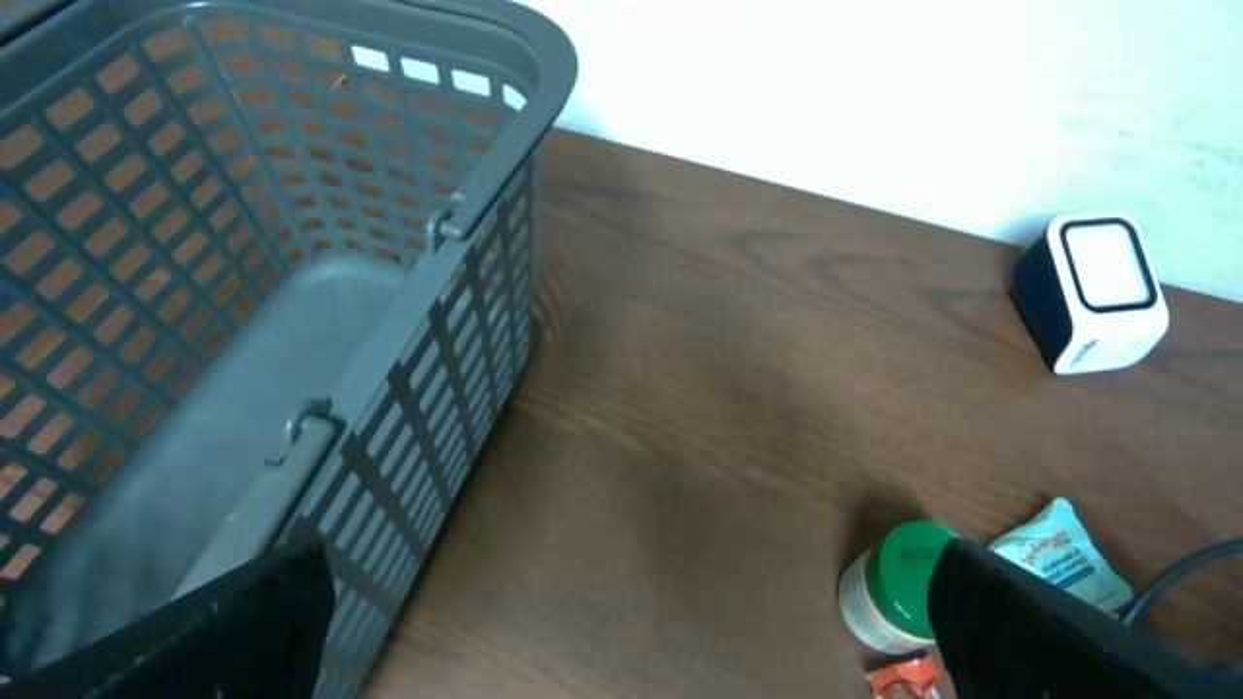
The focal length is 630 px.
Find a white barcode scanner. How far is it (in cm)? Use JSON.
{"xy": [1084, 288], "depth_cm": 52.2}
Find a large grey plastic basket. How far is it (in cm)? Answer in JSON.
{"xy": [268, 195], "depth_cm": 48.1}
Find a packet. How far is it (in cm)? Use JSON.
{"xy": [1051, 550], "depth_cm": 44.2}
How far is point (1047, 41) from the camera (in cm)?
49.2
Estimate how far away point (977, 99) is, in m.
0.544
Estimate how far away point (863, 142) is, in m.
0.612
